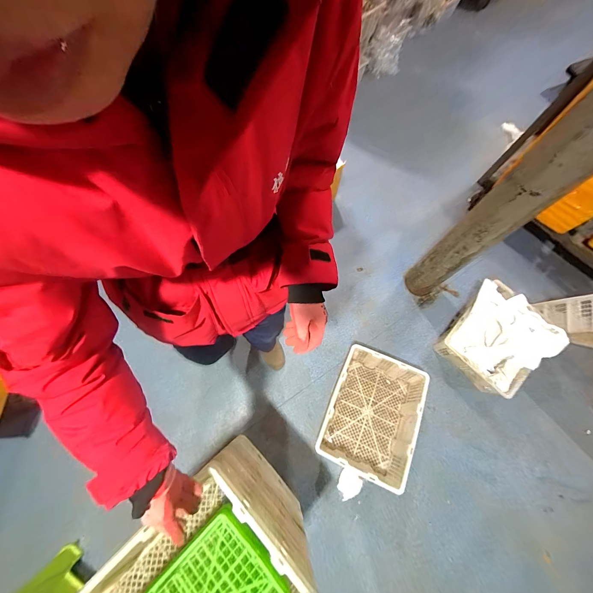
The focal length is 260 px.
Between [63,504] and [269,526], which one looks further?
[63,504]

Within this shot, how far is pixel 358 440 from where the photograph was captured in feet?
3.72

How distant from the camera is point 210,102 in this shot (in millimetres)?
132

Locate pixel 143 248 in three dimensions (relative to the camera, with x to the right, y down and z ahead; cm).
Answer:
(-13.7, -4.3, 23.3)

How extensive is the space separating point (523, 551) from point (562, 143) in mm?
1493

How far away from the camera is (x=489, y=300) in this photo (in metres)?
1.23

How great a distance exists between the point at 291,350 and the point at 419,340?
0.67m

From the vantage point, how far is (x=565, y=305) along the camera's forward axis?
1226 millimetres

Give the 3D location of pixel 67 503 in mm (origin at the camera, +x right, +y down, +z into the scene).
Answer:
(-941, 851, 1067)

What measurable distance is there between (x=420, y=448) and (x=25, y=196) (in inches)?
56.99

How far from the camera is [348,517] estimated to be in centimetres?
105.5

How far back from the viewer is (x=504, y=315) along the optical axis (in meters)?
1.20

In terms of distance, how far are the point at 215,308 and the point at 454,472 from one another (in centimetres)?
128.3

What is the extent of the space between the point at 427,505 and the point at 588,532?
66.7cm

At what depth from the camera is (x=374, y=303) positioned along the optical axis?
1450 mm

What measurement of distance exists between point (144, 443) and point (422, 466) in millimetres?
1208

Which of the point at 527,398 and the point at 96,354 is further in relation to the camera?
the point at 527,398

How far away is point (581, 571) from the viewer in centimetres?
102.7

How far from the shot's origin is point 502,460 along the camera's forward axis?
1144 millimetres

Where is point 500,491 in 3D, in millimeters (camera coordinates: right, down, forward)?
(867, 831, 1102)

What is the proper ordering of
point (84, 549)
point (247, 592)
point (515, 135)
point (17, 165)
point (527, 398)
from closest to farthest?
1. point (17, 165)
2. point (247, 592)
3. point (84, 549)
4. point (527, 398)
5. point (515, 135)

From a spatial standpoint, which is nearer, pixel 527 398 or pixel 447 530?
pixel 447 530

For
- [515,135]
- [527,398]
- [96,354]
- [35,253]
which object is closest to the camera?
[35,253]
